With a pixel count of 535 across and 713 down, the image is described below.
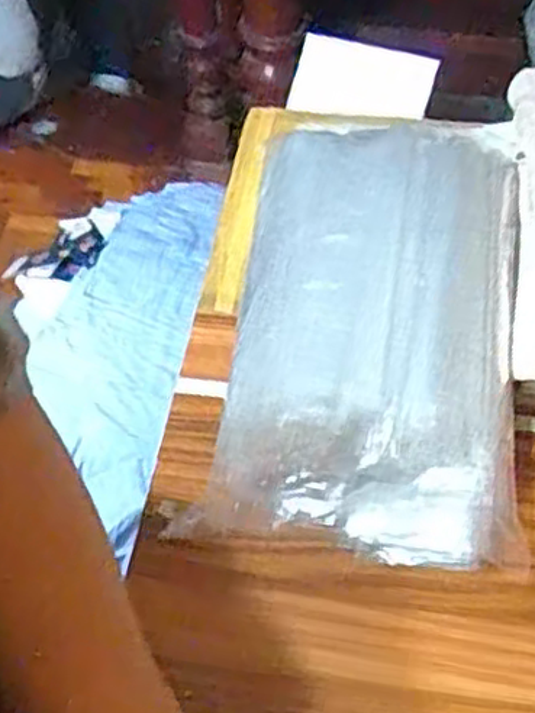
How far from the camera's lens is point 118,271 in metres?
1.082

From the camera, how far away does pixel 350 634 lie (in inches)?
19.75

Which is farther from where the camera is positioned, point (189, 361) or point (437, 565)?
point (189, 361)

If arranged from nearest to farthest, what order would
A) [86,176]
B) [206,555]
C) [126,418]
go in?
1. [206,555]
2. [126,418]
3. [86,176]

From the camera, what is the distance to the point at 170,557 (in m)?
0.533

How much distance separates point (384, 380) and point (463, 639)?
0.154 metres

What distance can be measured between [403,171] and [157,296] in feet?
1.637

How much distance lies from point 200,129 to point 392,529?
1.506 metres

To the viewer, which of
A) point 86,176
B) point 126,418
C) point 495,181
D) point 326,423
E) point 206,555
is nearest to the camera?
point 326,423

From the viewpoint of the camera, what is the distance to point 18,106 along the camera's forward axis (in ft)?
6.340

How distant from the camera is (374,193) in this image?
0.585 m

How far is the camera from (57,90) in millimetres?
2032

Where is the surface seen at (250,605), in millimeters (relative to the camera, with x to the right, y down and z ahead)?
(-10, 144, 515)

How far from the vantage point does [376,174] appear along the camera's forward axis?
1.963 ft

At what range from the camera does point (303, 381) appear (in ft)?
1.662

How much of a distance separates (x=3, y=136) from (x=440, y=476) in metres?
1.644

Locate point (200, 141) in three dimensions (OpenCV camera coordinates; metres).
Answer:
(-0.136, -0.439, 1.913)

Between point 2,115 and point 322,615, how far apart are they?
5.422ft

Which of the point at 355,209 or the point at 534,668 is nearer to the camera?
the point at 534,668

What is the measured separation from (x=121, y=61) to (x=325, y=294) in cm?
156.9

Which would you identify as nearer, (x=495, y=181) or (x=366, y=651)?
(x=366, y=651)

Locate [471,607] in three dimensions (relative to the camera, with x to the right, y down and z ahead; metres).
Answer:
(0.118, 0.145, 0.507)

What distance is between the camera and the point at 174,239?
3.697 feet
